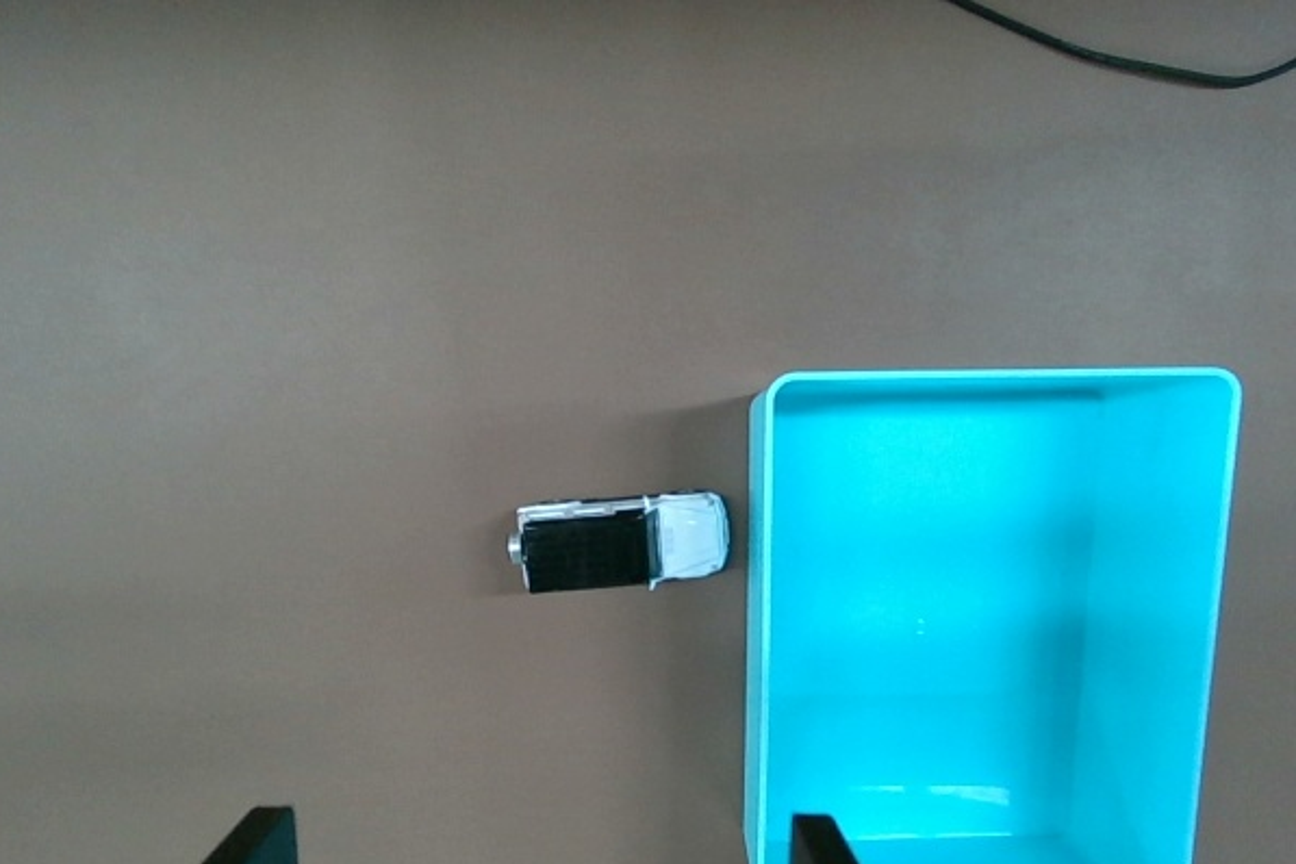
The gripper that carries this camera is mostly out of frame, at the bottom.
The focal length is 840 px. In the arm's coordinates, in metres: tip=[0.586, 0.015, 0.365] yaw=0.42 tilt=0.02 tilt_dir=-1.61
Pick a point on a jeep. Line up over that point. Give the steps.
Jeep: pixel (617, 548)
Spot straight below the gripper: (588, 549)
Gap right in the image ≈ 0.018 m
Gap up in the image ≈ 0.001 m
Image right, in the arm's axes = (cos(yaw), sin(yaw)) = (cos(0.42), sin(0.42)) = (0.913, 0.408)
Image up, in the arm's axes = (-sin(yaw), cos(yaw)) = (-0.408, 0.913)
Move = gap right × image right + gap up × image up = 0.018 × (0.913, 0.408) + 0.001 × (-0.408, 0.913) = (0.016, 0.008) m
Goal = tip + move = (0.586, 0.015) + (0.016, 0.008) = (0.602, 0.023) m
Length of the move = √(0.016² + 0.008²) = 0.018 m
Lined up before moving (within 0.02 m)? 0.018 < 0.02, so yes
